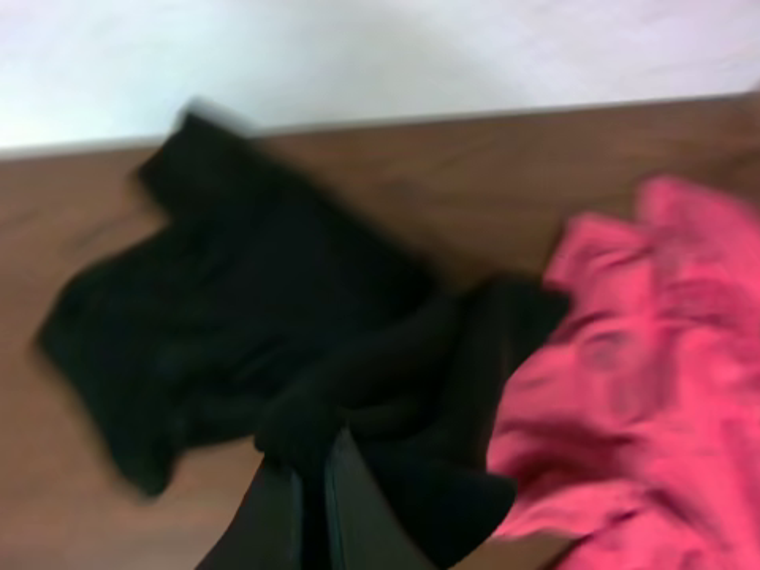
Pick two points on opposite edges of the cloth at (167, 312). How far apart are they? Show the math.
True size ≈ 26.5 cm
Edges: (72, 384), (324, 195)
Size in the image = √((324 − 72)² + (384 − 195)²) = 315 px
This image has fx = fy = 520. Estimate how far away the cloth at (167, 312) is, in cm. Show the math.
Distance = focal length × true size ÷ size in the image = 520 × 26.5 ÷ 315 = 43.7 cm
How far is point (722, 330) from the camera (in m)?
0.406
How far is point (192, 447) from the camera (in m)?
0.399
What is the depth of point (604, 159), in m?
0.492
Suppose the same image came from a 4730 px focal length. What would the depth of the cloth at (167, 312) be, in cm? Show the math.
Distance = focal length × true size ÷ size in the image = 4730 × 26.5 ÷ 315 = 397.9 cm
